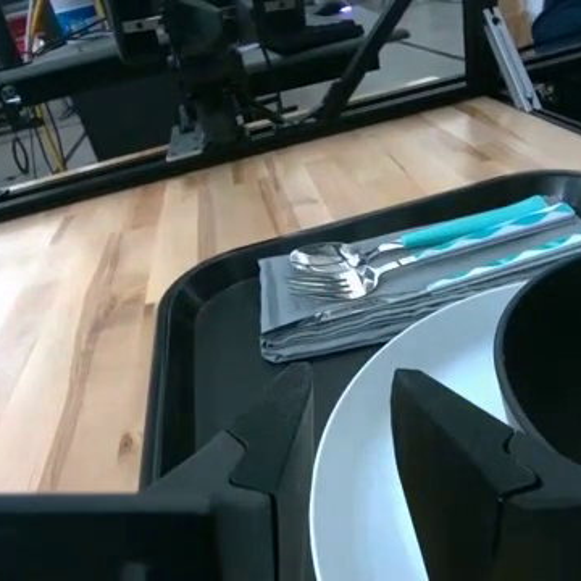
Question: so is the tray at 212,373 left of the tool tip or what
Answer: Yes

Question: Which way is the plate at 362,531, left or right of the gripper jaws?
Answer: right

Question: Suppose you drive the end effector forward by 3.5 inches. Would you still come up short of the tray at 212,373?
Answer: Yes

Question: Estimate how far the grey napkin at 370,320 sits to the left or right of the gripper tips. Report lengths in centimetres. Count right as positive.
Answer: 3.0

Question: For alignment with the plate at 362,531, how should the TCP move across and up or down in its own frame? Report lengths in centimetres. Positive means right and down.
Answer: (1.2, 10.1)

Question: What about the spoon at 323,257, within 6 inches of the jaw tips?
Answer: No

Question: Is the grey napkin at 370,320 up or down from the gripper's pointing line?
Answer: down

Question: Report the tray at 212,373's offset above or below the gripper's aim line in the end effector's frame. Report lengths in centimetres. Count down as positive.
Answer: 10.3

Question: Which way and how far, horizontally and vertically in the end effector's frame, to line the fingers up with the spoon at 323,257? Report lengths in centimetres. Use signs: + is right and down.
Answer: (0.3, 5.4)

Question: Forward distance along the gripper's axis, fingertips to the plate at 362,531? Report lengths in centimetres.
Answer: 6.3

